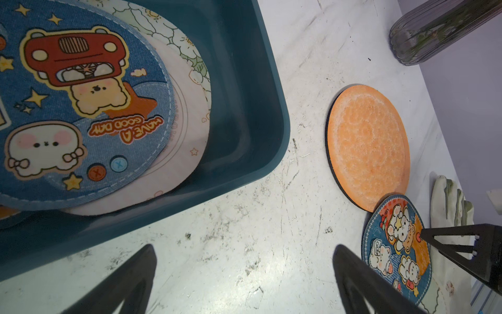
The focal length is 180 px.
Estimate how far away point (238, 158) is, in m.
0.212
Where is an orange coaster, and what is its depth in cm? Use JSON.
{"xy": [366, 140], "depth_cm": 31.1}
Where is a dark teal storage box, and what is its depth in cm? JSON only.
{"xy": [223, 26], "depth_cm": 22.5}
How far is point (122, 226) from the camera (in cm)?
11.4
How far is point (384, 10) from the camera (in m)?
0.395
